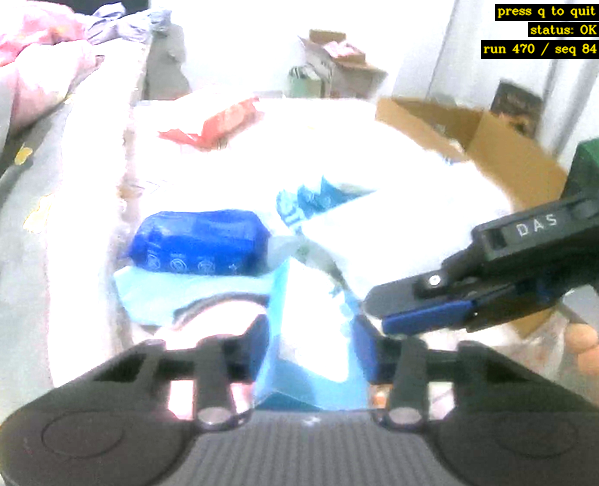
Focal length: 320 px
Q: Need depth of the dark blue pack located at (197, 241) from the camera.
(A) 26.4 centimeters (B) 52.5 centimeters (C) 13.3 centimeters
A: A
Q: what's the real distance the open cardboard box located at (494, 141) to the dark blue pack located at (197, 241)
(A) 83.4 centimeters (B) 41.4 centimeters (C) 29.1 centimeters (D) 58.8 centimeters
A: D
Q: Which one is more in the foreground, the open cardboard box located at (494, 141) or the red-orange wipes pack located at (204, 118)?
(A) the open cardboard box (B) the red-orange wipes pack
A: B
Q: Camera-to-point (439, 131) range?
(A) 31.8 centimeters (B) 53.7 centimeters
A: B
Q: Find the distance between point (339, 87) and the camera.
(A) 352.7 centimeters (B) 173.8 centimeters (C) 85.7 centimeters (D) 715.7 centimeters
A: B
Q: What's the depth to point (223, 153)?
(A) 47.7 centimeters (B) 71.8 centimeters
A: A
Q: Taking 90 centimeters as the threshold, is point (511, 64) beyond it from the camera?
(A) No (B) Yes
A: B
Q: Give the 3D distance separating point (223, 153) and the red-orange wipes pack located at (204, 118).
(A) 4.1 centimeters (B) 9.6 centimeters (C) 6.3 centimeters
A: C
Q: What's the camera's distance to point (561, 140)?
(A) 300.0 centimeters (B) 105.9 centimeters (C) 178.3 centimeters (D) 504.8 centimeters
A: B
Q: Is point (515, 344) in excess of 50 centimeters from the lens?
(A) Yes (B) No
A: B
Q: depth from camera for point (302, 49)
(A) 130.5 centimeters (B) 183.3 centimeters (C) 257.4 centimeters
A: B
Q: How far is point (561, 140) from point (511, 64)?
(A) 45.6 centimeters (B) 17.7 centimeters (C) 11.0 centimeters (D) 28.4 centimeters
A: A
